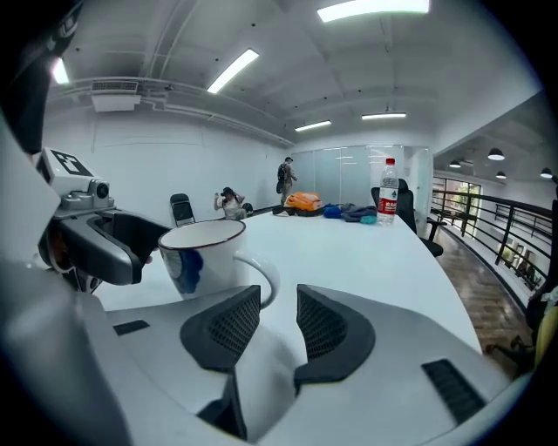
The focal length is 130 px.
- The bottle or point x=335, y=158, which one's closer?
= bottle
- How far from the camera would you say point x=351, y=152 is (metres)?
= 3.99
- Please report the distance between the lens and point x=397, y=212. I need it in metres.
= 1.13
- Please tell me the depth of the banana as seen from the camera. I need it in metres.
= not found
